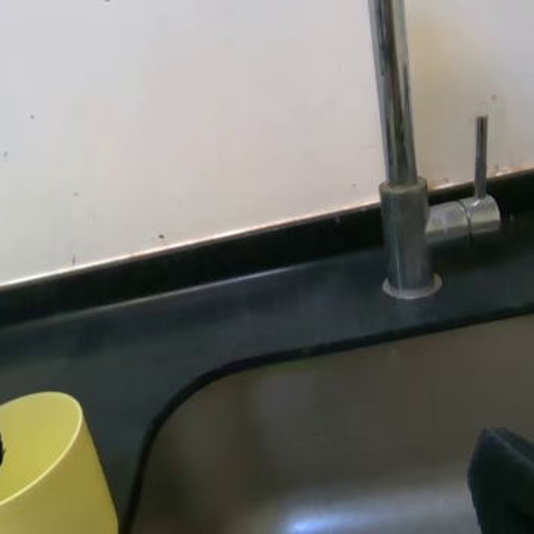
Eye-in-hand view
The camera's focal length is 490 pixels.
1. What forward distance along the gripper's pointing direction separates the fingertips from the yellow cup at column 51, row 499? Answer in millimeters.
76 mm
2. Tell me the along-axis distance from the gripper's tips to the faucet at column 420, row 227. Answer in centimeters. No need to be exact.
31 cm
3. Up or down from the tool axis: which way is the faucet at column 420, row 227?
Down
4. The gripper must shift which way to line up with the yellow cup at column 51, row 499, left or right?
Left
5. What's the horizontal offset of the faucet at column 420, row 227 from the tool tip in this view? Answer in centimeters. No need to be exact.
Right 15 cm
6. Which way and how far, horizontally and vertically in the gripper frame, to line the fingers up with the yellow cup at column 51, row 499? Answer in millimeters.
Left 87 mm; down 122 mm
